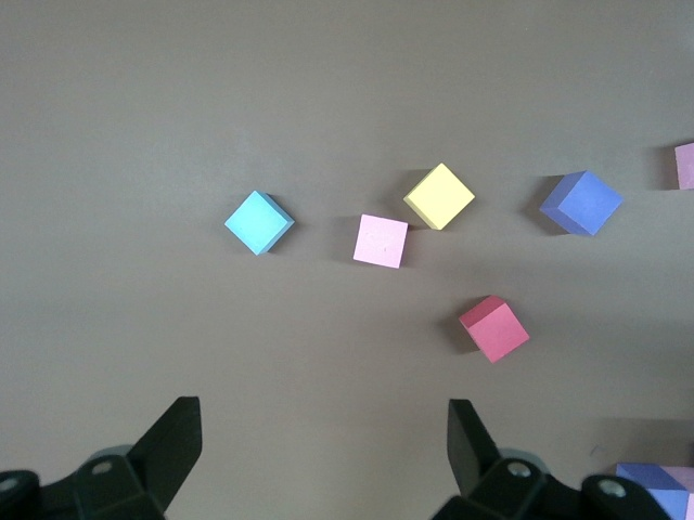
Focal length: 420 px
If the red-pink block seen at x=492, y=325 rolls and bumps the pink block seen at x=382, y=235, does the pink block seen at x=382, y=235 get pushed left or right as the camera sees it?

left

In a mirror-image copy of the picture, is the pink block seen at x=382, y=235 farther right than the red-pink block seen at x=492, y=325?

yes

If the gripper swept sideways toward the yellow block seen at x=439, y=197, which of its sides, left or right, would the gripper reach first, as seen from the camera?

left

